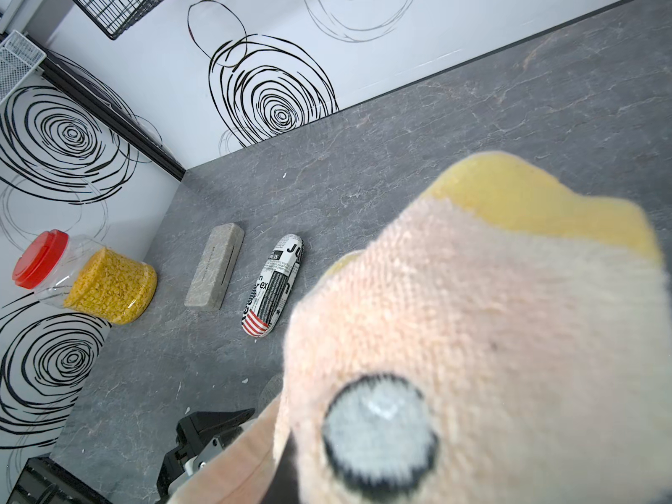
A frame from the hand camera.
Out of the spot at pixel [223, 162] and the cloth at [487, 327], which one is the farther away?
spot at pixel [223, 162]
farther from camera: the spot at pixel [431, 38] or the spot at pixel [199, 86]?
spot at pixel [199, 86]
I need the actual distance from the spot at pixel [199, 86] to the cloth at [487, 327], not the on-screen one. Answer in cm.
80.5
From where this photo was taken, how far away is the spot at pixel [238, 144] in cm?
78.7
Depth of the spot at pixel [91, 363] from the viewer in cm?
68.8
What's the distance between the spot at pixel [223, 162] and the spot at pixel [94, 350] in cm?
54.4
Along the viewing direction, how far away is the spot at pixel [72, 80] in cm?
68.8
